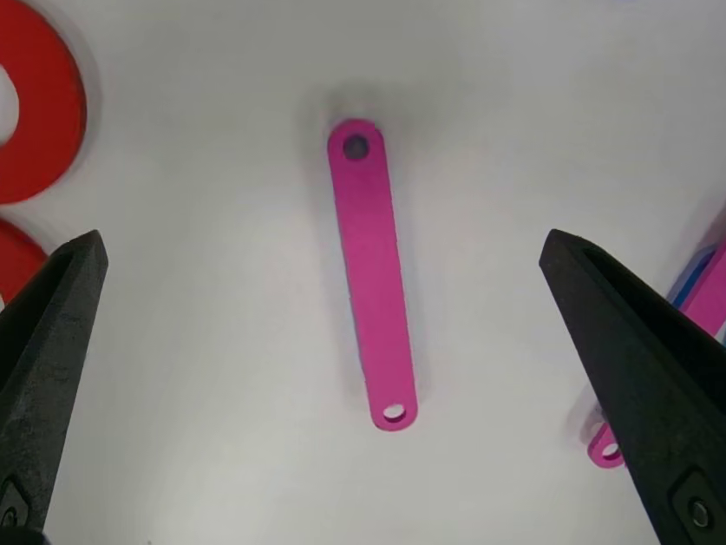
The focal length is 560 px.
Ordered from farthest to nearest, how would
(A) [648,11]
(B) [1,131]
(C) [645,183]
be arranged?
(C) [645,183], (A) [648,11], (B) [1,131]

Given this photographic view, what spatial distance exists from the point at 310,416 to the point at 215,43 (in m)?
0.16

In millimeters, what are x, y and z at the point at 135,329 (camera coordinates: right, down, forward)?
(-92, 23, 215)

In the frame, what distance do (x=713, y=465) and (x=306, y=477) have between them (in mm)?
204

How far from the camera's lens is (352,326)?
233mm

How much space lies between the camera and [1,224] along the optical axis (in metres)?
0.19

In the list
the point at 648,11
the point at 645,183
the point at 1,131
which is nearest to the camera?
the point at 1,131

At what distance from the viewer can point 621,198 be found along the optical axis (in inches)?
9.26

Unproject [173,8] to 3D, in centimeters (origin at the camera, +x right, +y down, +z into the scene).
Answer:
(-6.3, -8.8, 17.8)

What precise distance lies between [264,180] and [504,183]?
0.09 meters

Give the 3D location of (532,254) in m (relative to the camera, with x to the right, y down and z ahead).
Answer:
(0.067, -0.007, 0.237)

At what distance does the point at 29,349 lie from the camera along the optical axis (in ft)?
0.26

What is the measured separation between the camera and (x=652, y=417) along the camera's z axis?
9.2 cm

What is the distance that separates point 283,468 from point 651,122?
20.7cm

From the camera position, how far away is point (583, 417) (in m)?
0.27

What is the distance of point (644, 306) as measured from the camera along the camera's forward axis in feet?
0.33

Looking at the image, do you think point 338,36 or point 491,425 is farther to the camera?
point 491,425

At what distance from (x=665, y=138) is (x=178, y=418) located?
0.23 meters

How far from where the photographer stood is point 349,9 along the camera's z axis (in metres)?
0.19

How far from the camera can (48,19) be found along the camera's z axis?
0.560 ft

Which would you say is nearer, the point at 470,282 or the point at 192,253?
the point at 192,253

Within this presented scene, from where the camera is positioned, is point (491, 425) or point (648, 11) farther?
point (491, 425)

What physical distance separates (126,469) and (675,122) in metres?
0.27
